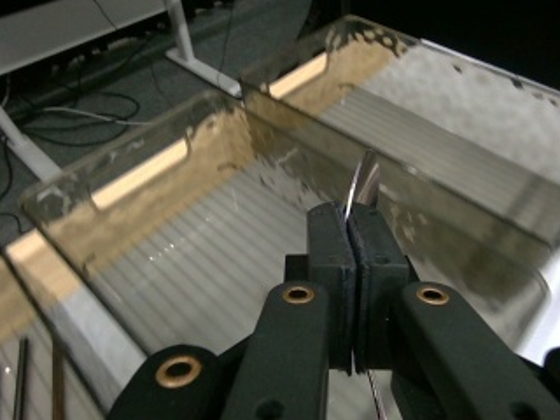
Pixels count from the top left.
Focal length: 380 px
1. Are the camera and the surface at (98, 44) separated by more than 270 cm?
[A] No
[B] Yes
[A] No
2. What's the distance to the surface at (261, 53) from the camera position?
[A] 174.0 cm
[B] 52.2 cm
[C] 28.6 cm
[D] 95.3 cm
[A] 174.0 cm
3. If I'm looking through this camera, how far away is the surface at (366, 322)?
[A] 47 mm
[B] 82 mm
[B] 82 mm
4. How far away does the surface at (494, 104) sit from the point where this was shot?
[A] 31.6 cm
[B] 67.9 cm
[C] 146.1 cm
[A] 31.6 cm
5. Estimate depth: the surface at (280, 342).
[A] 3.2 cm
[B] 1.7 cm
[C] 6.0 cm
[C] 6.0 cm
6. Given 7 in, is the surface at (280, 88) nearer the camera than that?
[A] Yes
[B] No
[B] No
